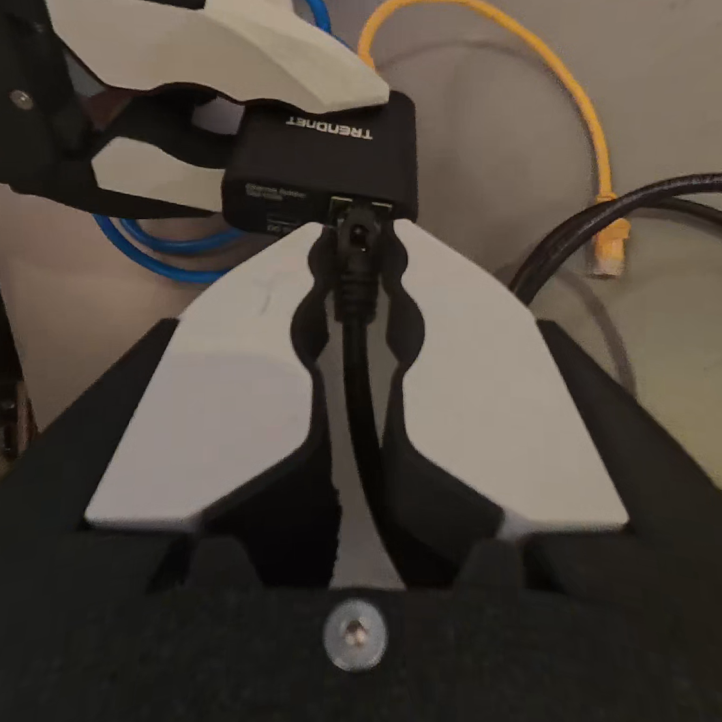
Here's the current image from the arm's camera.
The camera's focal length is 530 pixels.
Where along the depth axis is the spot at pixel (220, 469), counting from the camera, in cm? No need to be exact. Depth: 7 cm.
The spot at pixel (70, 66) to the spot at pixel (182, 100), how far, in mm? Looks like 34 mm.
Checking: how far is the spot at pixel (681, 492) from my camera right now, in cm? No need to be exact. Its depth is about 7 cm.
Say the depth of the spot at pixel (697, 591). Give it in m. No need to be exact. Looks like 0.06 m.
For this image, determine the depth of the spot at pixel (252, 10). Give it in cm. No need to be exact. Somewhere near 12 cm.
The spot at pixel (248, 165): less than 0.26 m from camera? yes
